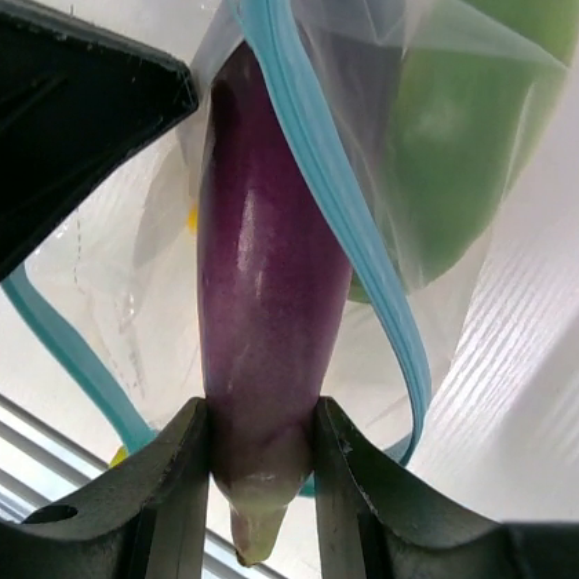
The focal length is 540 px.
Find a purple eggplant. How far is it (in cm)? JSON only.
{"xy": [272, 262], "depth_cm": 11.9}
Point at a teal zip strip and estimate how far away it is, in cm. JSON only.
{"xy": [266, 18], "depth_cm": 9.7}
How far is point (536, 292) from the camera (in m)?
0.265
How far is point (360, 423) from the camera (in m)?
0.295
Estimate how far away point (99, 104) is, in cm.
11.8
